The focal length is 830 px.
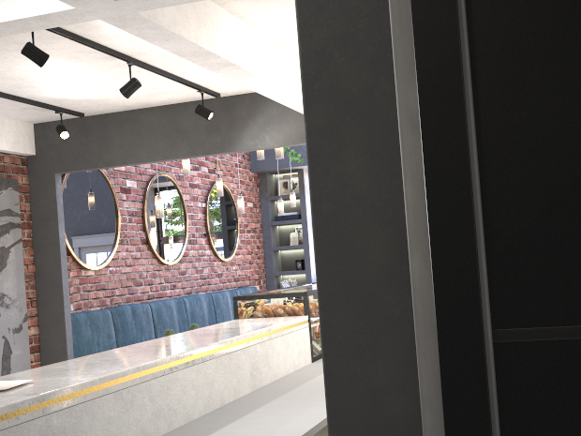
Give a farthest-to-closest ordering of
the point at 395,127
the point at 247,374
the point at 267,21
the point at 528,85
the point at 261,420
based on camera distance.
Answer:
the point at 267,21, the point at 247,374, the point at 261,420, the point at 395,127, the point at 528,85

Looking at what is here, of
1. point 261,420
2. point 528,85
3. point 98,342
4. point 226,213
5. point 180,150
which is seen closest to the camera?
point 528,85

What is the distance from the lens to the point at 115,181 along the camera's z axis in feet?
31.5

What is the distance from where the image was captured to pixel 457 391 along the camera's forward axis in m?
0.97

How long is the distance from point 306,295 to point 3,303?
3.49 metres

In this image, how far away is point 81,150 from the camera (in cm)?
788

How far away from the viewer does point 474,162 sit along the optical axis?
38.5 inches

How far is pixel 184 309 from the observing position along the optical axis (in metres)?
10.6

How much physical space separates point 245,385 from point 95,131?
4333 mm

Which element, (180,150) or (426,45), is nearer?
(426,45)

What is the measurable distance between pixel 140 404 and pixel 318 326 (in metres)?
2.38

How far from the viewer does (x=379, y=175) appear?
3.42ft

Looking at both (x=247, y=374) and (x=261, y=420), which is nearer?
(x=261, y=420)

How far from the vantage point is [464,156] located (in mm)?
975

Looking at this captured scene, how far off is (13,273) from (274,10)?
4.00 metres

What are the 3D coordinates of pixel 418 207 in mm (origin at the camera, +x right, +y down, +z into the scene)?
(154, -12, 999)

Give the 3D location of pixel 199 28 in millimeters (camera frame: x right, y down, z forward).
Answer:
(-493, -1022, 4532)

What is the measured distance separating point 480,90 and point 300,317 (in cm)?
422

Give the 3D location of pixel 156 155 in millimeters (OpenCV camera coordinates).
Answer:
(-1218, -572, 7632)

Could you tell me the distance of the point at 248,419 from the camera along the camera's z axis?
11.5ft

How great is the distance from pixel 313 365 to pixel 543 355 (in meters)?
4.22

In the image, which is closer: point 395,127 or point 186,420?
point 395,127

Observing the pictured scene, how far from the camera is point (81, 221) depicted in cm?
884
